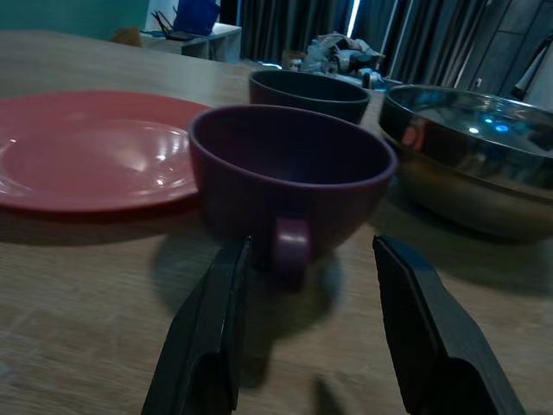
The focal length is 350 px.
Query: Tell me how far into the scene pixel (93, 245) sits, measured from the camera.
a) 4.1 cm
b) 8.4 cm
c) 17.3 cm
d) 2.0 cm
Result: c)
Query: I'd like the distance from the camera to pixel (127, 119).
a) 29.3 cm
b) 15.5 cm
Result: a)
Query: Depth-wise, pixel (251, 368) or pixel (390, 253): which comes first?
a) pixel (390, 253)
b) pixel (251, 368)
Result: a)
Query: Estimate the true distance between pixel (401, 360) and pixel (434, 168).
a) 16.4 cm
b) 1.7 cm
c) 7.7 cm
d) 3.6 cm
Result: a)
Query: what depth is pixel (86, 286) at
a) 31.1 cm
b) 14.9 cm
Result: b)
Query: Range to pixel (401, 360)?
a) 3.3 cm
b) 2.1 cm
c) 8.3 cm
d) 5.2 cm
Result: c)
